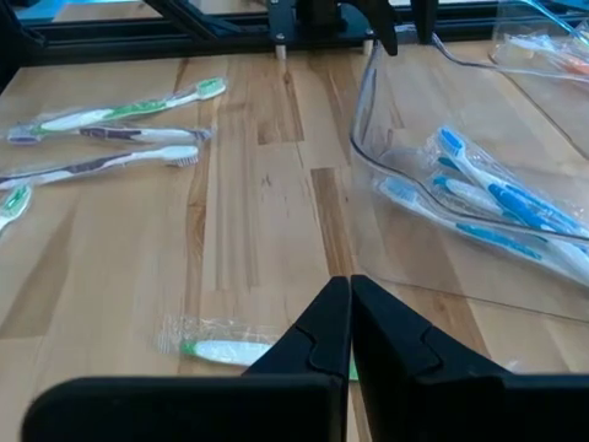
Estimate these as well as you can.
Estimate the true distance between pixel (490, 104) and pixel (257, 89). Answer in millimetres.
247 millimetres or so.
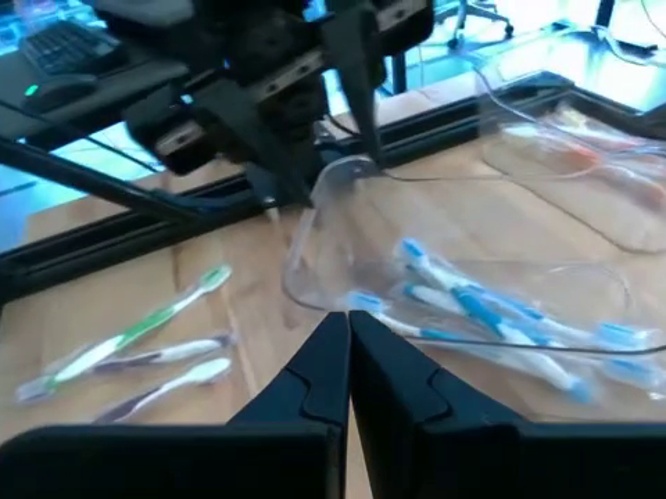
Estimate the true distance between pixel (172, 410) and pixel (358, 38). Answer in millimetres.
287 millimetres or so.
